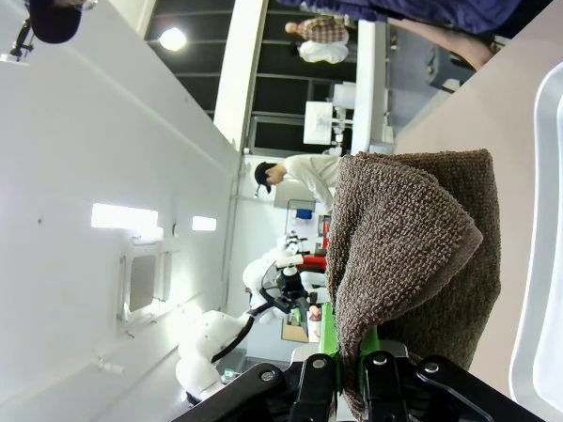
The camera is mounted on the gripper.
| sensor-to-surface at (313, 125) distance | 16.4 feet. |
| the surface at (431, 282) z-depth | 0.3 feet. |
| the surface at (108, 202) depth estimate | 7.8 feet. |
